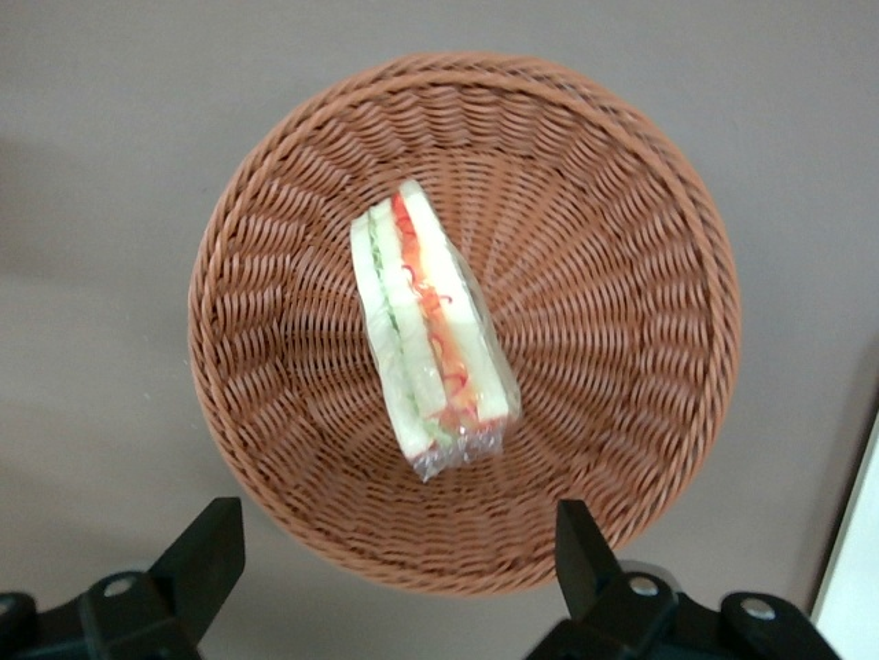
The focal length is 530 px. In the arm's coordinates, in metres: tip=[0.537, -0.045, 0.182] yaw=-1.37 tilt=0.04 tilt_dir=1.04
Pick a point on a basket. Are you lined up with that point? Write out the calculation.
Basket: at (584, 226)
Where the gripper would land: (416, 451)
Error right in the image ≈ 0.091 m
Error up in the image ≈ 0.095 m
Image right, in the arm's axes = (cos(yaw), sin(yaw)) = (cos(-1.37), sin(-1.37)) = (0.199, -0.980)
Image up, in the arm's axes = (-sin(yaw), cos(yaw)) = (0.980, 0.199)
Move = error right × image right + error up × image up = 0.091 × (0.199, -0.980) + 0.095 × (0.980, 0.199) = (0.111, -0.070) m
New position = tip + move = (0.537, -0.045) + (0.111, -0.070) = (0.648, -0.115) m
Distance to move = √(0.111² + (-0.070)²) = 0.131 m
Lined up (within 0.02 m)? 0.131 ≥ 0.02, so no
